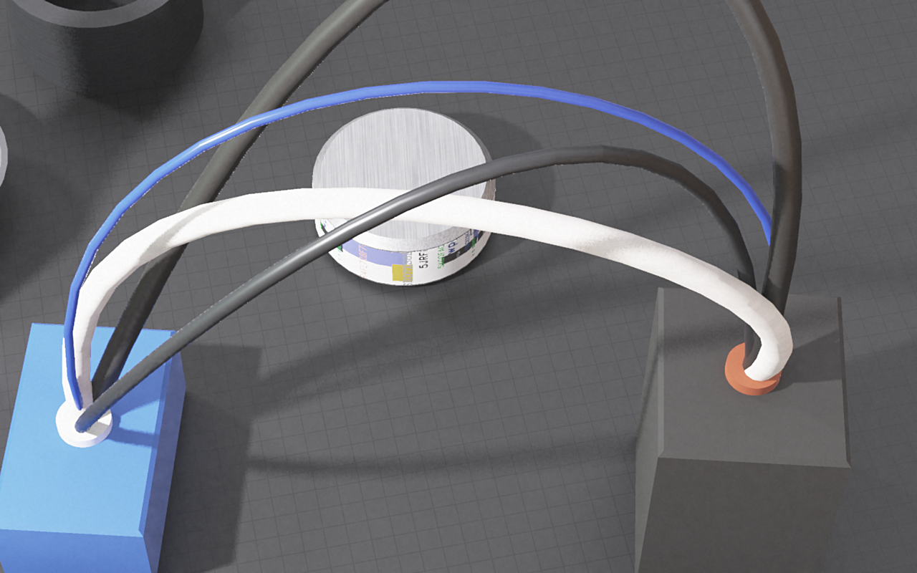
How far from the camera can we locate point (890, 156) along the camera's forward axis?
103.5 cm

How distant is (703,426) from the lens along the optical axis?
0.809 metres

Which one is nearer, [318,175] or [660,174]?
[660,174]

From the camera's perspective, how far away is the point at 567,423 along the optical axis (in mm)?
944

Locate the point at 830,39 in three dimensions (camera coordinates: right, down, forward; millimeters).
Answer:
(189, -126, 1078)

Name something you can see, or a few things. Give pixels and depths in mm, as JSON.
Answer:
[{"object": "can", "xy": [408, 165], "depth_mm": 983}]

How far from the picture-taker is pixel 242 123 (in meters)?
0.718

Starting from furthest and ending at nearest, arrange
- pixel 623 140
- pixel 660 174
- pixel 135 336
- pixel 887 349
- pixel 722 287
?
pixel 623 140
pixel 887 349
pixel 135 336
pixel 722 287
pixel 660 174

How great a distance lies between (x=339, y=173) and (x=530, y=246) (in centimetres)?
9.7

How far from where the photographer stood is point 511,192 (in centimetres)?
101.9

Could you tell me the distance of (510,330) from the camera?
0.972 metres

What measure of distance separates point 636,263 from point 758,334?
0.209 feet

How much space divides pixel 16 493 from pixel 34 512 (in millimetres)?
12

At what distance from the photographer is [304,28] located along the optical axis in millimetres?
1078

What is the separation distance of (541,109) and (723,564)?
0.278m

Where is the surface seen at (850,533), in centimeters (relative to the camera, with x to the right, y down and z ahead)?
(16.9, 10.7, 91.3)

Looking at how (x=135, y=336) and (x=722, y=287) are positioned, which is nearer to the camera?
(x=722, y=287)

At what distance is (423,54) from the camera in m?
1.069
